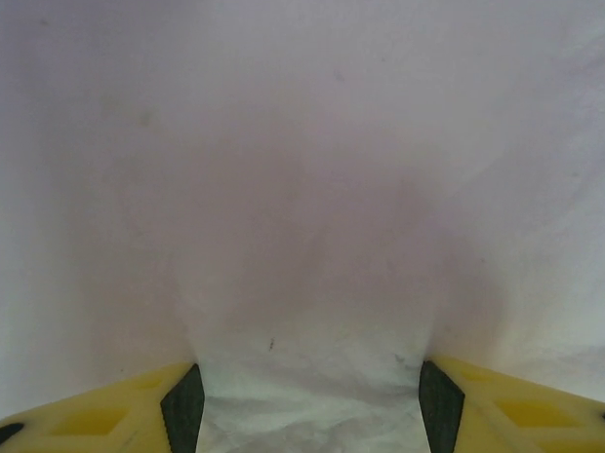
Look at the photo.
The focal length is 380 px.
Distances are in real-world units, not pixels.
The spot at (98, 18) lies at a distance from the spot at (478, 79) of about 3 in.
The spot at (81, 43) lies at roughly 3 in from the camera.
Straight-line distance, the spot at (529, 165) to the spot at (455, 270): 1 in.
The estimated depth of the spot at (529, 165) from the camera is 3 in.
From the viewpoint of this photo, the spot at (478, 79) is 3 in away.
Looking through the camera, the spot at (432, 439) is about 3 in away.
